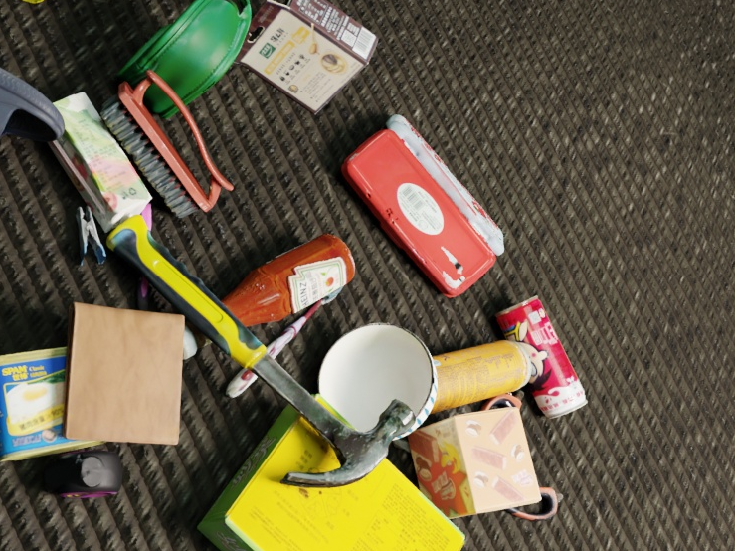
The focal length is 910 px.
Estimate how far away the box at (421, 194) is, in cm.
103.7
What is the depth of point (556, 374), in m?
1.014
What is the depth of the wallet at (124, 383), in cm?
77.2
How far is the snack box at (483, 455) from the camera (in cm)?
91.0
